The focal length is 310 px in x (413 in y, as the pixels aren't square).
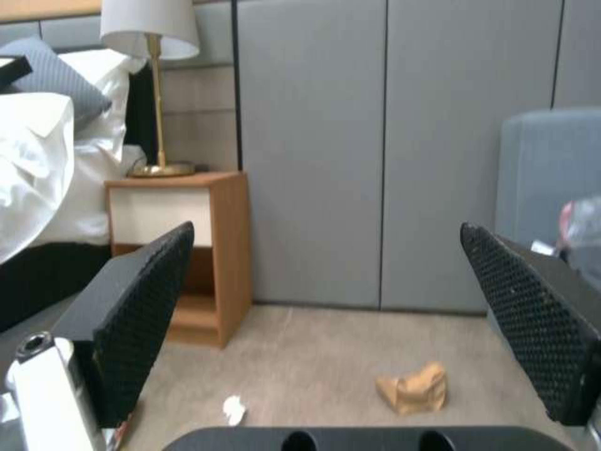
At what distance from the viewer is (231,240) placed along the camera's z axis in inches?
42.67

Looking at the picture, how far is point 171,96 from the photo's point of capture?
1.22 meters

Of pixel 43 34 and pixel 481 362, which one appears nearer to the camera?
pixel 481 362

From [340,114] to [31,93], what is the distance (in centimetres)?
91.1

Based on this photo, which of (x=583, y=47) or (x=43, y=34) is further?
(x=43, y=34)

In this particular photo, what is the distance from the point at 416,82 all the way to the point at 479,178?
1.104 ft

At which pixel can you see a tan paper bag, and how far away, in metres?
(415, 388), 0.769 metres

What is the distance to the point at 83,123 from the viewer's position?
0.95 meters

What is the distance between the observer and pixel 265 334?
1088 mm

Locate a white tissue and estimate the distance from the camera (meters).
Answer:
(235, 408), 0.767 meters

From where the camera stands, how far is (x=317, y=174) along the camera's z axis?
117.0cm

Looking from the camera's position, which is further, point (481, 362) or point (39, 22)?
point (39, 22)

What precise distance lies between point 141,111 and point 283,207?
2.069ft

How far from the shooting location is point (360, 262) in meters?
1.20

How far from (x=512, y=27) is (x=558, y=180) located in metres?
0.40

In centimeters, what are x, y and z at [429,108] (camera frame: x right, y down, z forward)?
(44.9, -30.5, 104.7)

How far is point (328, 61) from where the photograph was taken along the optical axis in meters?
1.08

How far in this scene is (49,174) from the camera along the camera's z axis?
0.73m

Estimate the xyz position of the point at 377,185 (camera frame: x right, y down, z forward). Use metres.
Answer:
(0.289, -0.113, 1.133)
